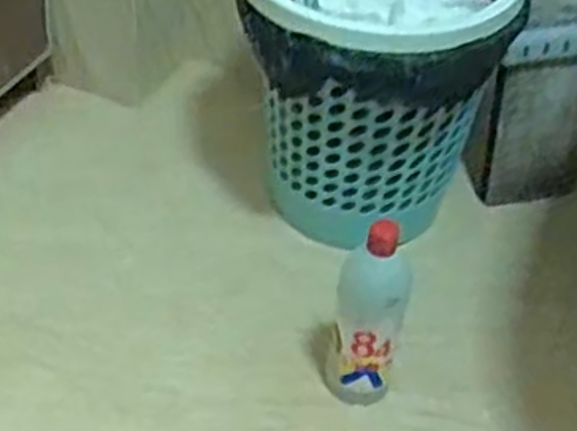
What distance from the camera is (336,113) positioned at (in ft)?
3.059

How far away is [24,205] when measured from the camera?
3.536 ft

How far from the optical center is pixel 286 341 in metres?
0.961

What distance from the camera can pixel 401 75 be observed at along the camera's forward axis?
35.18 inches

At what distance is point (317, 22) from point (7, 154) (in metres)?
0.440

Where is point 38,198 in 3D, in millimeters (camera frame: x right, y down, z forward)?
(-271, -18, 1086)

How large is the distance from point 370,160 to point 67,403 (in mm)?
362

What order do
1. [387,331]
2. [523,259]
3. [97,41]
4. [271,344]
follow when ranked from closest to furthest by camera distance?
1. [387,331]
2. [271,344]
3. [523,259]
4. [97,41]

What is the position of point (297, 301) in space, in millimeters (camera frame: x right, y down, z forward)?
(8, 85, 991)

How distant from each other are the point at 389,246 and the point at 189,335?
23.7cm

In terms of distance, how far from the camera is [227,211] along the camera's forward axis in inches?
42.20

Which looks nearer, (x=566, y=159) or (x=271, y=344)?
(x=271, y=344)

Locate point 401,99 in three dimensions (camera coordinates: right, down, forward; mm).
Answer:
(101, -105, 917)

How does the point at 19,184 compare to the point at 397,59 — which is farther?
the point at 19,184

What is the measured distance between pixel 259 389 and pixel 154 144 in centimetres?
34.6

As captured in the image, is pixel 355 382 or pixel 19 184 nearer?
pixel 355 382

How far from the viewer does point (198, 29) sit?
1.189m

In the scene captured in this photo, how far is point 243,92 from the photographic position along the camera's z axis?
1219 mm

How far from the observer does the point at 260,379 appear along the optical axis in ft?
3.068

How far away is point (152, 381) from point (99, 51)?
0.439 m

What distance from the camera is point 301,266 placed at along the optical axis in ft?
3.343

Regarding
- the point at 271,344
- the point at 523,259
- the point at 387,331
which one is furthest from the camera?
the point at 523,259

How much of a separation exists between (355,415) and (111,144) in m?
0.433
